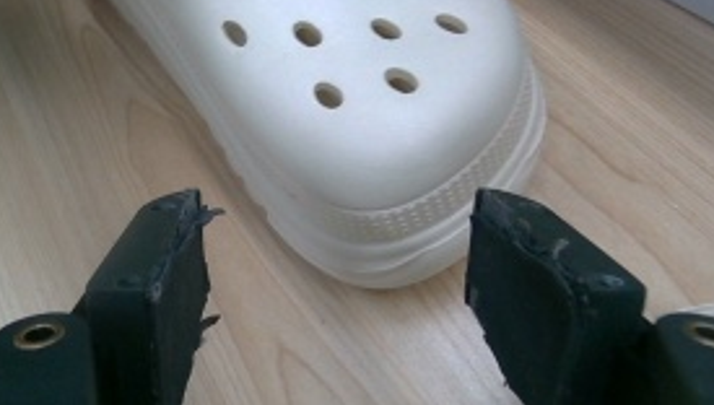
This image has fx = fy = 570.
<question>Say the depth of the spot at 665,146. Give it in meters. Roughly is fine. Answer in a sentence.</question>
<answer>The estimated depth of the spot at 665,146 from the camera is 0.20 m.</answer>
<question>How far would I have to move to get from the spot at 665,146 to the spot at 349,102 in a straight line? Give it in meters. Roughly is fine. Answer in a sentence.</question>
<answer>The distance of the spot at 665,146 from the spot at 349,102 is about 0.12 m.</answer>
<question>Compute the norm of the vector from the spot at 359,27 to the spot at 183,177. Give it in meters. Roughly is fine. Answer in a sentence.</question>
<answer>From the spot at 359,27 to the spot at 183,177 it is 0.10 m.</answer>
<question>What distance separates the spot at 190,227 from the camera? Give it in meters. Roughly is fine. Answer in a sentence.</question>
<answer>Looking through the camera, the spot at 190,227 is about 0.08 m away.</answer>
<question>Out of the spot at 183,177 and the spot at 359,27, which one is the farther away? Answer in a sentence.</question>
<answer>For the spot at 183,177 versus the spot at 359,27, the deeper object is the spot at 183,177.</answer>
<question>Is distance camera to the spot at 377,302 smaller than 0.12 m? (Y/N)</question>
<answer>N</answer>
